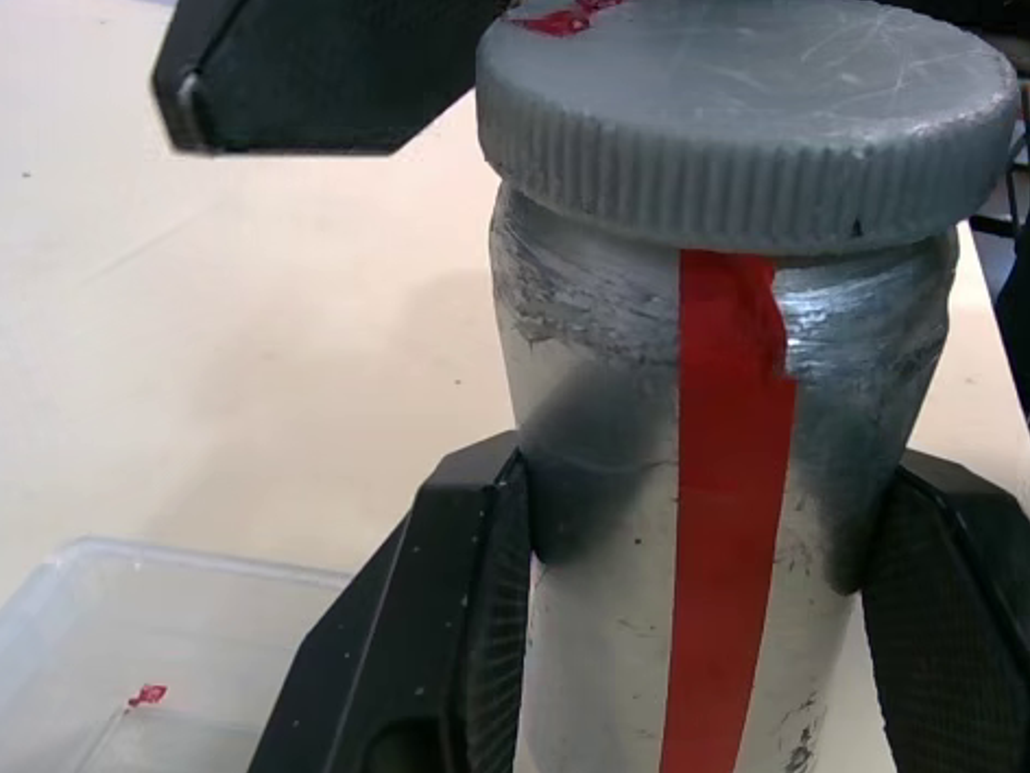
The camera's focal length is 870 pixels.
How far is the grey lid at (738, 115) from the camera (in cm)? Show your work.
True size ≈ 4.1 cm
Edges: (478, 103), (1010, 129)
Size in the image = √((1010 − 478)² + (129 − 103)²) = 533 px
Distance = focal length × true size ÷ size in the image = 870 × 4.1 ÷ 533 = 6.7 cm
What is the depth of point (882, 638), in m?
0.085
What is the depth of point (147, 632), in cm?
19.8
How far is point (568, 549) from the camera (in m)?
0.084
